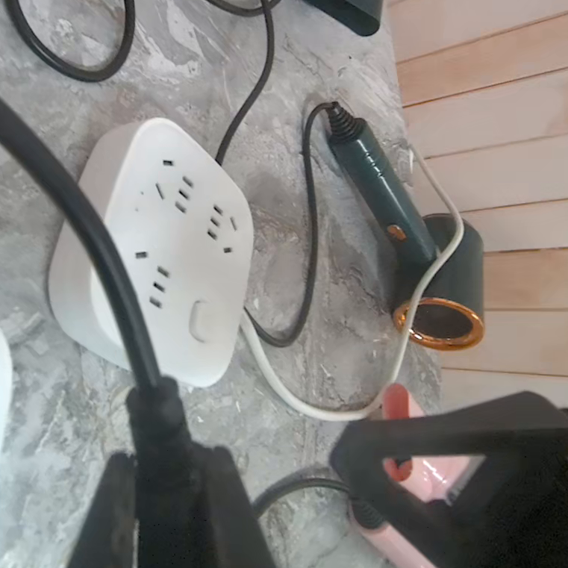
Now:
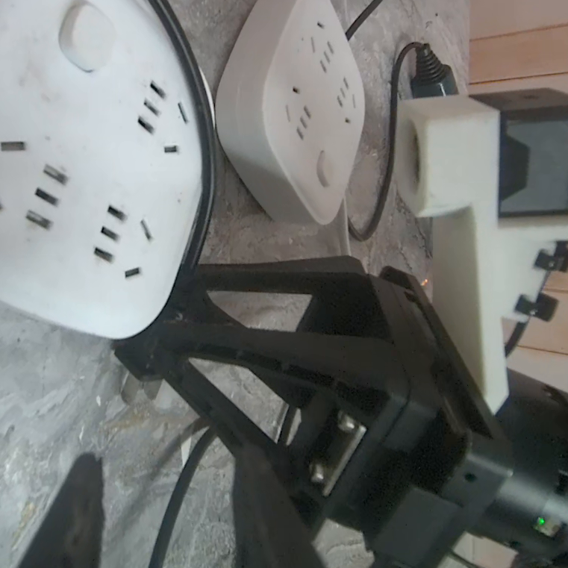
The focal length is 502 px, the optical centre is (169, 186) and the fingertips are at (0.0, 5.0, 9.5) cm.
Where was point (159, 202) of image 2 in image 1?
out of view
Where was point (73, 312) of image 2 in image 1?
out of view
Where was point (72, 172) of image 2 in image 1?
out of view
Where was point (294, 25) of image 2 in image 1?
[127, 182]
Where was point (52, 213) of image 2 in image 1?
out of view
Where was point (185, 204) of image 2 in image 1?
out of view
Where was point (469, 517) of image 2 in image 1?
out of view
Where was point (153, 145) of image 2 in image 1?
out of view
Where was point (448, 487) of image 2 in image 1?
out of view
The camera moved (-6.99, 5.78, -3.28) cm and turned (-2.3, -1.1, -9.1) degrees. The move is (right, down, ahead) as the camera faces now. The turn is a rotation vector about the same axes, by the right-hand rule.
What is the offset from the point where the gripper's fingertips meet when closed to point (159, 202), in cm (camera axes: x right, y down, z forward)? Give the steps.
Match in image 1: out of view, so can't triangulate
Depth ≈ 16.6 cm
Right of the camera = (x − centre x) × depth ÷ focal length = (159 − 169) × 16.6 ÷ 502 = -0.3 cm
Down from the camera = (y − centre y) × depth ÷ focal length = (202 − 186) × 16.6 ÷ 502 = 0.5 cm
Offset = (right, down, depth) − fingertips = (-0.3, 0.5, 16.6) − (0.0, 5.0, 9.5) = (-0.3, -4.5, 7.1) cm
Between the fingers? no
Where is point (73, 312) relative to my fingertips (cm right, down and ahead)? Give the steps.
Match in image 1: out of view, so can't triangulate
Depth ≈ 14.1 cm
Right of the camera ≈ -2.7 cm
Down from the camera ≈ 3.3 cm
Offset = (right, down, depth) − fingertips = (-2.7, 3.3, 14.1) − (0.0, 5.0, 9.5) = (-2.7, -1.7, 4.6) cm
Between the fingers? no
